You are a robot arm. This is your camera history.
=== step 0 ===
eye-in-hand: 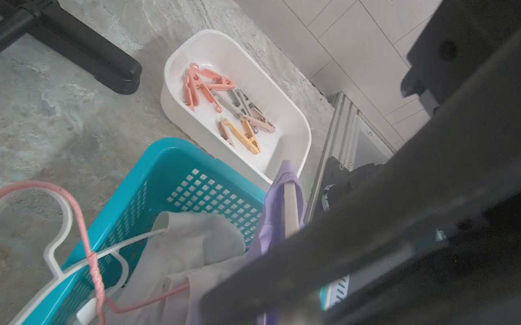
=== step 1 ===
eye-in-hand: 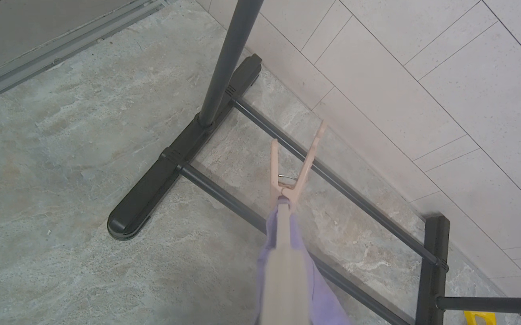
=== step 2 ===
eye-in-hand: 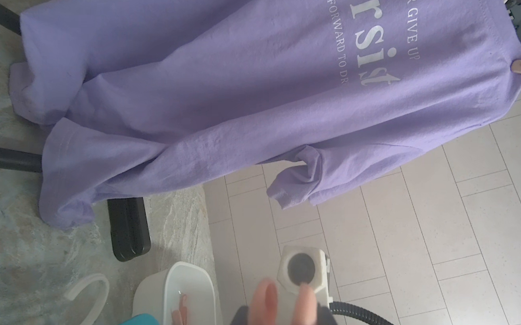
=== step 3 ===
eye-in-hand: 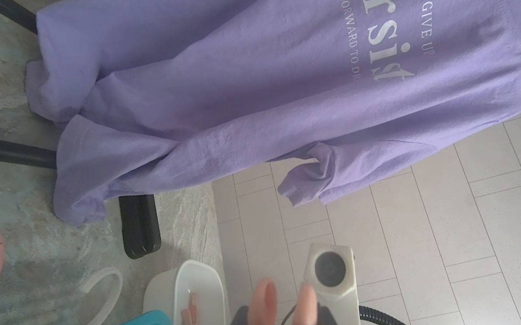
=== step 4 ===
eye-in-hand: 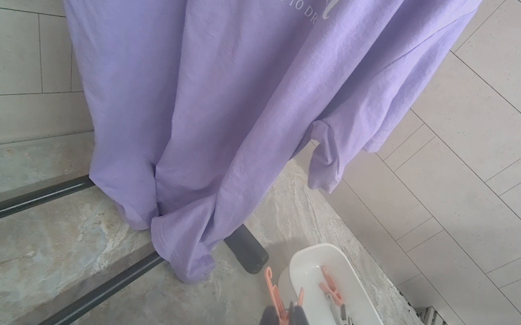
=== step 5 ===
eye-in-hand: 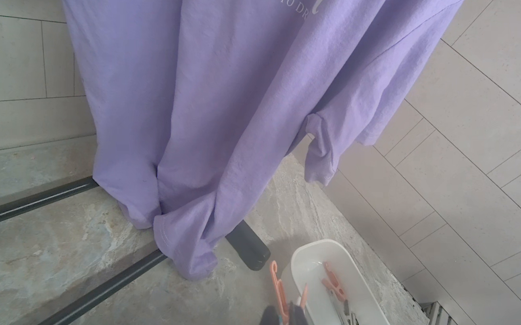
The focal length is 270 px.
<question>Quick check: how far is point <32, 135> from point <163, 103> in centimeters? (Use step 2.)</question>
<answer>14.6 cm</answer>
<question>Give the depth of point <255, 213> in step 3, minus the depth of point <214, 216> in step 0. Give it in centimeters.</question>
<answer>45.3 cm</answer>
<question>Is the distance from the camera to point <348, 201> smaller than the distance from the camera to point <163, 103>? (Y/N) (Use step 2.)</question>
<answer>N</answer>
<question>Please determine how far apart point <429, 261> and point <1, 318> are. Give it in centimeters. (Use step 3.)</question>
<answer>78.9 cm</answer>
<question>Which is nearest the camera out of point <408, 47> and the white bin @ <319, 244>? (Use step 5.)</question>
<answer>point <408, 47></answer>
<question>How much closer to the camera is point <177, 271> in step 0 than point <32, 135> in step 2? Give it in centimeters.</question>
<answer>5.4 cm</answer>
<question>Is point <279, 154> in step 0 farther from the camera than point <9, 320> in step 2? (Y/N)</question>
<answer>Y</answer>
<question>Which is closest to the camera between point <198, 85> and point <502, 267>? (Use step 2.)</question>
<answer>point <198, 85></answer>
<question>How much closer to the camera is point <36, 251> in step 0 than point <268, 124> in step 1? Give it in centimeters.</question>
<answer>21.0 cm</answer>
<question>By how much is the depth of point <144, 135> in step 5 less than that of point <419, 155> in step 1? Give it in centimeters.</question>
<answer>11.0 cm</answer>
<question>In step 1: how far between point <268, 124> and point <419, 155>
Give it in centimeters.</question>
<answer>33.9 cm</answer>
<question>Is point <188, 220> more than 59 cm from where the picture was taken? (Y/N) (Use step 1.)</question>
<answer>N</answer>
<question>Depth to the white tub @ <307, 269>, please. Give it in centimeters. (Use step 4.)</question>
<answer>54.6 cm</answer>
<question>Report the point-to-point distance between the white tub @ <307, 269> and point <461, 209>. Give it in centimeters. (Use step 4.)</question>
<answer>39.2 cm</answer>
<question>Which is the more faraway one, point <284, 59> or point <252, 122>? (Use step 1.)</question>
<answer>point <284, 59></answer>
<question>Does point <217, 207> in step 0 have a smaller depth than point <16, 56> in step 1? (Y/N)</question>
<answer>Y</answer>
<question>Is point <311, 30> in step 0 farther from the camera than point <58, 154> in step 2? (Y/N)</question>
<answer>Y</answer>
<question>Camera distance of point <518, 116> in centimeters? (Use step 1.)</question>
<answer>40.1 cm</answer>
